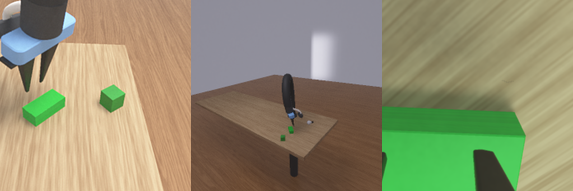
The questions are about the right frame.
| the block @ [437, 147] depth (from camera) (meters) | 0.113 |
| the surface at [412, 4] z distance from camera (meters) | 0.116 |
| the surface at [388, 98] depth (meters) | 0.129 |
